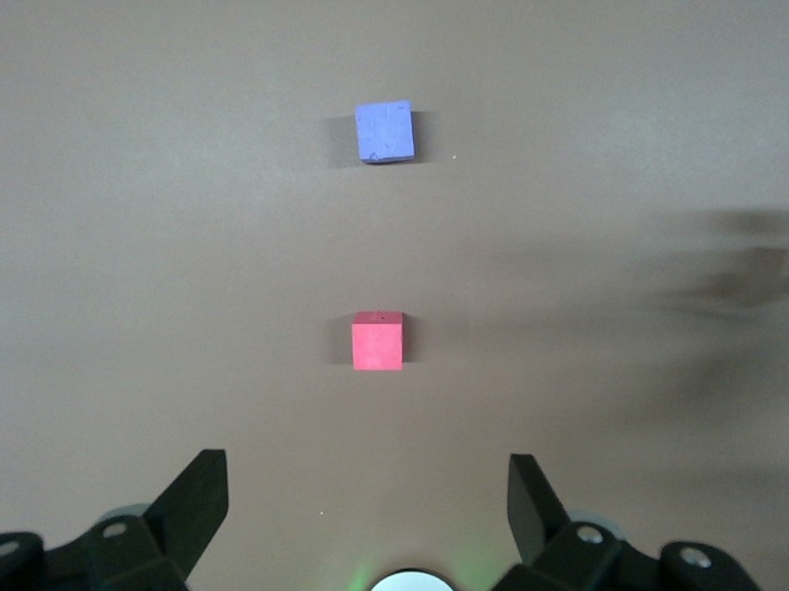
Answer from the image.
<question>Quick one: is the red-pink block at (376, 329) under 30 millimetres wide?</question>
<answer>No.</answer>
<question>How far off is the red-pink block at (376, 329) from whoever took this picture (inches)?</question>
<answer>I'd say 22.5 inches.</answer>
